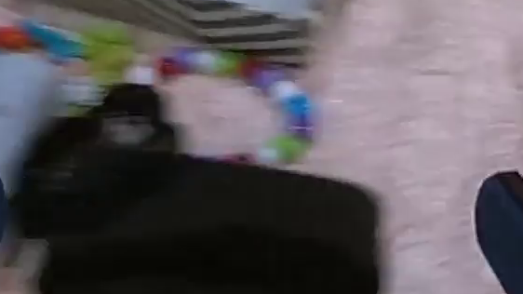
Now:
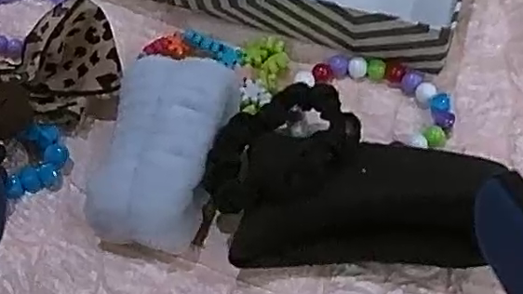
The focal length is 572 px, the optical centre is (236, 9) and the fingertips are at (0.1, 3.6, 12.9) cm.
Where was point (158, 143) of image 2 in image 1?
out of view
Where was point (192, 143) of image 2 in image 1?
out of view
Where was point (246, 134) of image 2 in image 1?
[61, 143]
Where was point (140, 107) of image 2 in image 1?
out of view
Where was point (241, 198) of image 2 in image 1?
[45, 220]
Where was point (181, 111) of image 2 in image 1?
out of view
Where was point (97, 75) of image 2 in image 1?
out of view
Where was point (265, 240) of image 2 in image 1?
[71, 269]
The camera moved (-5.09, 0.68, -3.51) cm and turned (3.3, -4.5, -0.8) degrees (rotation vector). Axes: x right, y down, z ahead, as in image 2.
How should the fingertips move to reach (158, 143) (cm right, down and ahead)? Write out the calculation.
Same point in image 1: out of view, so can't triangulate
Estimated depth ~ 21.2 cm
Right of the camera ~ -3.0 cm
Down from the camera ~ 5.1 cm
Offset = (right, down, depth) - fingertips = (-3.0, 5.1, 21.2) - (0.1, 3.6, 12.9) = (-3.1, 1.5, 8.3) cm
Between the fingers? no
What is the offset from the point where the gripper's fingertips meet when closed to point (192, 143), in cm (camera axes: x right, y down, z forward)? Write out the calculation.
Same point in image 1: out of view, so can't triangulate
Estimated depth ~ 21.2 cm
Right of the camera ~ -1.7 cm
Down from the camera ~ 5.1 cm
Offset = (right, down, depth) - fingertips = (-1.7, 5.1, 21.2) - (0.1, 3.6, 12.9) = (-1.8, 1.5, 8.3) cm
Between the fingers? no
